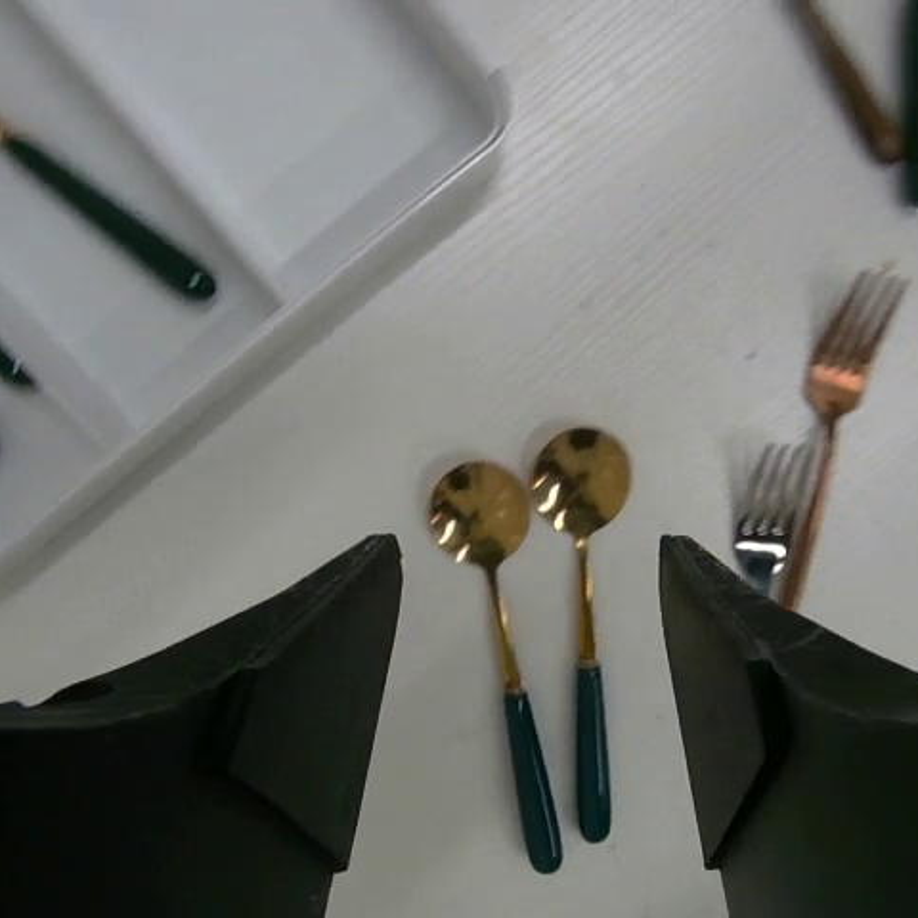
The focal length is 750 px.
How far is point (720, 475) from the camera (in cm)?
32.0
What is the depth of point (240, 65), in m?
0.271
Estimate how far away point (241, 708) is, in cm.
7.7
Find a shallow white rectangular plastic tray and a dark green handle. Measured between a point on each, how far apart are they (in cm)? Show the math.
Shallow white rectangular plastic tray: pixel (291, 138), depth ≈ 27.6 cm
Dark green handle: pixel (159, 257), depth ≈ 26.7 cm
Difference across the image ≈ 6.4 cm
Depth difference = 27.6 - 26.7 = 0.9 cm
Straight-line distance = √(difference across the image² + depth difference²) = √(6.4² + 0.9²) = 6.5 cm
